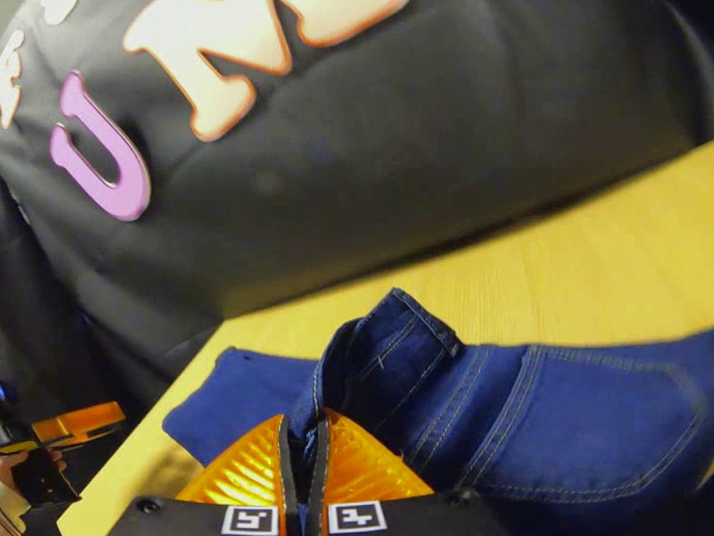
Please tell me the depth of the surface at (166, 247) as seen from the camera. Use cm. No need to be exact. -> roughly 61 cm
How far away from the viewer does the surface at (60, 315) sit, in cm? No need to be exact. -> roughly 79 cm
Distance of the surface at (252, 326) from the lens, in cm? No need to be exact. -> roughly 63 cm
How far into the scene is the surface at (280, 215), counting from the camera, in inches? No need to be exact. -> roughly 20 in
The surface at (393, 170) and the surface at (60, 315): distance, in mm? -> roughly 1171 mm
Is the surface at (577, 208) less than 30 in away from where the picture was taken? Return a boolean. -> true
